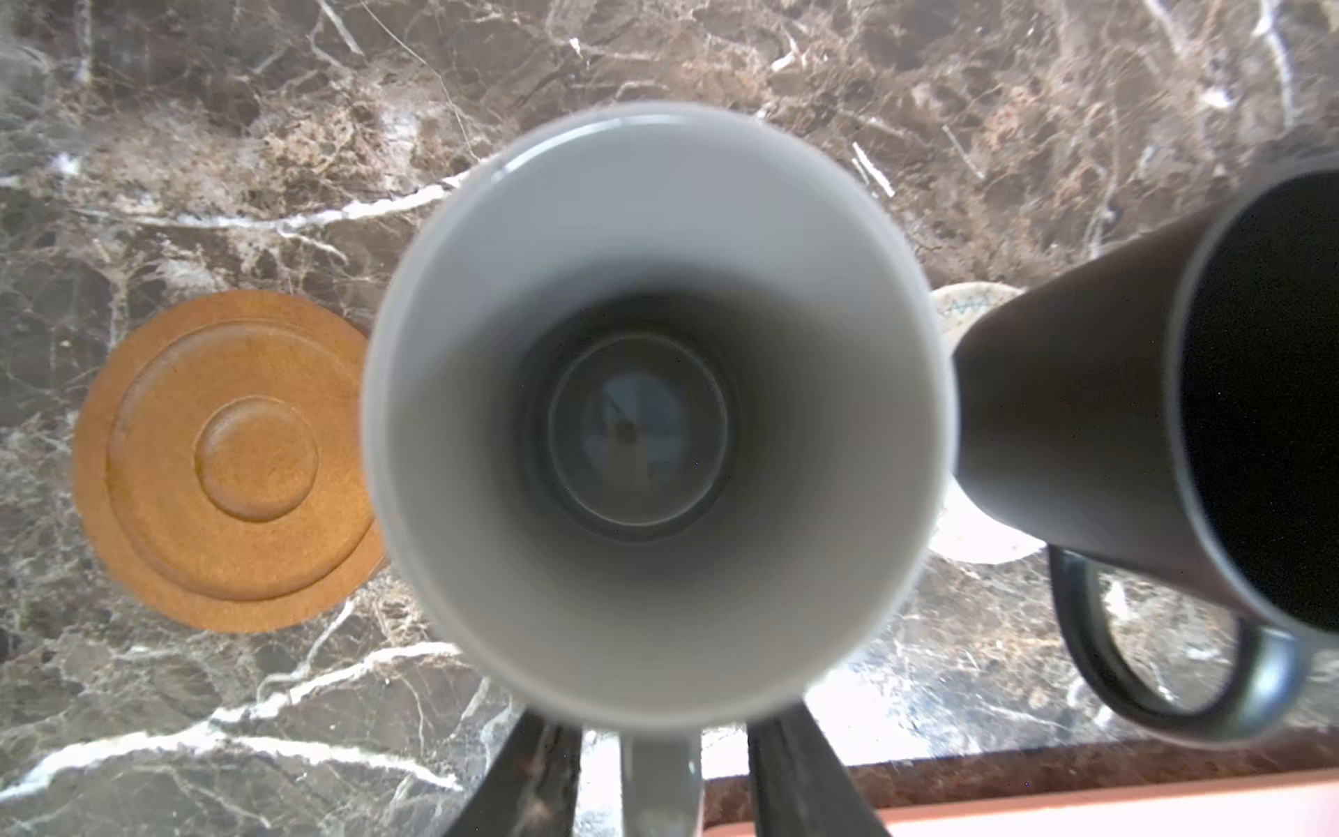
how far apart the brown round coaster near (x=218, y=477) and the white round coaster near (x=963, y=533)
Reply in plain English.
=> I'd say 10.9 inches.
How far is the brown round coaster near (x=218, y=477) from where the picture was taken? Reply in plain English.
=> Roughly 6.4 inches from the viewpoint.
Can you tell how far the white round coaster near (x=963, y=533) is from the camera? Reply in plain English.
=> Close to 7.4 inches.
